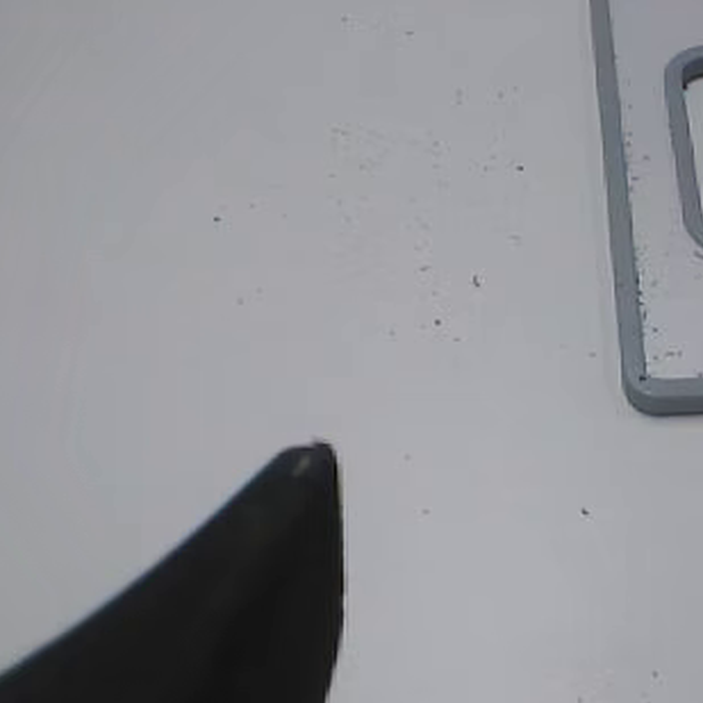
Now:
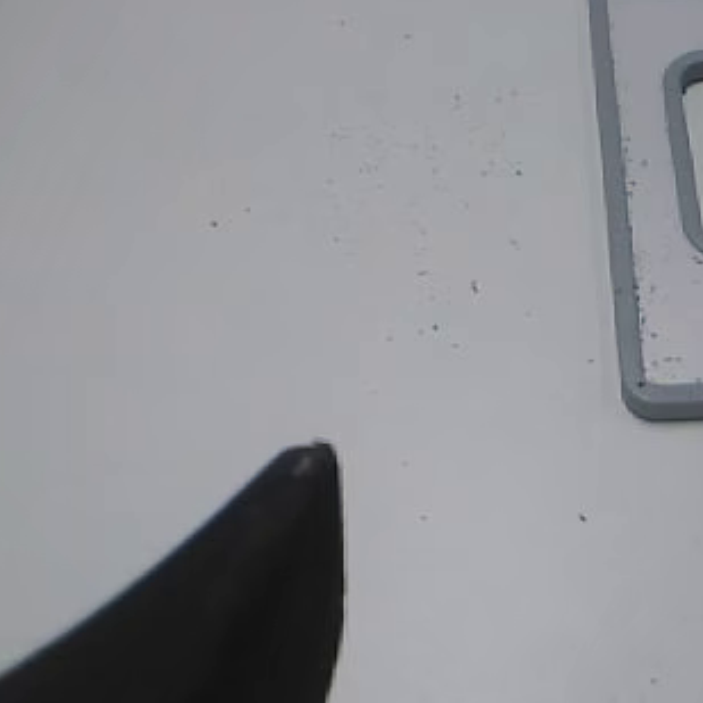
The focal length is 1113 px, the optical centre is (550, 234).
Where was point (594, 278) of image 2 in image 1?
[596, 273]
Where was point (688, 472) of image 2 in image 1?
[689, 466]
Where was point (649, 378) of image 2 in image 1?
[651, 373]
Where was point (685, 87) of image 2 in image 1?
[687, 83]
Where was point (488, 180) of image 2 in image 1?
[489, 176]
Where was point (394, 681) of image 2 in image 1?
[396, 675]
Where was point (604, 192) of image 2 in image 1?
[605, 187]
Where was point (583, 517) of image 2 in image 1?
[584, 511]
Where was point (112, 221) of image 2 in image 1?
[114, 217]
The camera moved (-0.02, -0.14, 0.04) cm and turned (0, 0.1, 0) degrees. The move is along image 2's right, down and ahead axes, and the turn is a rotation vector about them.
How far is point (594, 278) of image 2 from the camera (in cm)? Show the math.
In image 1: (596, 273)
Lens distortion: small
Corrected for the turn = (596, 273) rotated by (0, -0.1, 0) degrees = (594, 273)
Shift in y = 273 − 278 = -5 px, too small to triangulate
Depth by eye ≈ 40.7 cm
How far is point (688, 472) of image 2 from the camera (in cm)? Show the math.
In image 1: (689, 466)
Lens distortion: small
Corrected for the turn = (689, 466) rotated by (0, -0.1, 0) degrees = (687, 466)
Shift in y = 466 − 472 = -6 px, too small to triangulate
Depth by eye ≈ 36.0 cm
